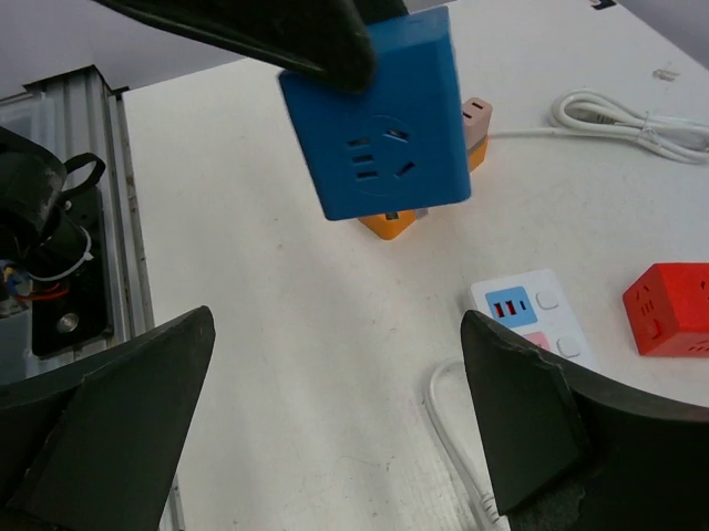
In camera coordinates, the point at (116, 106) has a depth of 588 millimetres.
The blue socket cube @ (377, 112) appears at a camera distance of 144 millimetres.
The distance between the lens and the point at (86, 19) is 554 millimetres.
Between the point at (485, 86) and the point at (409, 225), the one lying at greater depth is the point at (485, 86).
